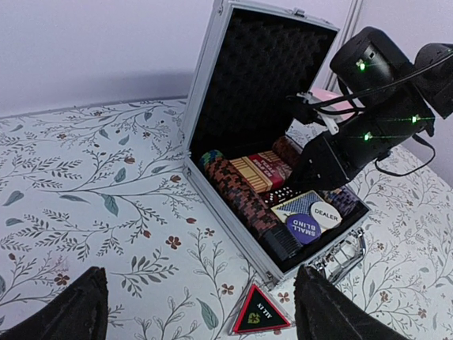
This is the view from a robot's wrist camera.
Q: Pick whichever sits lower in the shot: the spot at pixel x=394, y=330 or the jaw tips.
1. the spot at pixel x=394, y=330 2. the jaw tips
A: 1
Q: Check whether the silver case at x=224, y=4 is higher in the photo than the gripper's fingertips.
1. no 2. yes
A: 2
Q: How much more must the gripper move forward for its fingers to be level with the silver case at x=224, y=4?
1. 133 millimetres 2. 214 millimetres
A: 2
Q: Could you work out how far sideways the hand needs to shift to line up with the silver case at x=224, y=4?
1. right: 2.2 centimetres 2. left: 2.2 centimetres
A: 1
